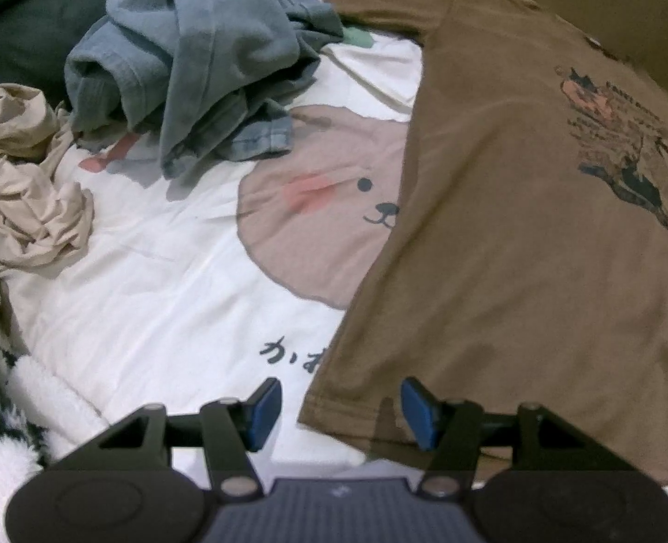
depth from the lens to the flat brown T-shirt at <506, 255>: 22 centimetres
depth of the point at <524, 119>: 28 centimetres
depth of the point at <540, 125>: 28 centimetres
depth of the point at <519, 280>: 22 centimetres
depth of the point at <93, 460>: 6 centimetres
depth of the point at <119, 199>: 25 centimetres
